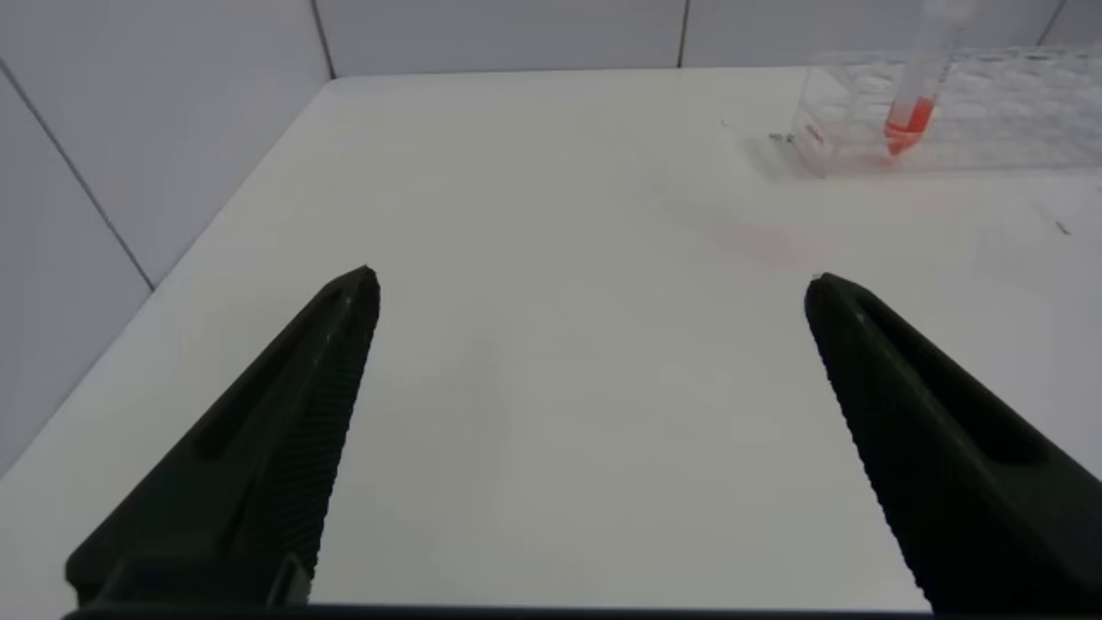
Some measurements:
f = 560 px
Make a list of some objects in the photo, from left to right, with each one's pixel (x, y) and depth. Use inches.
test tube with red liquid: [923, 109], 16.3 in
clear plastic tube rack: [1009, 107], 18.1 in

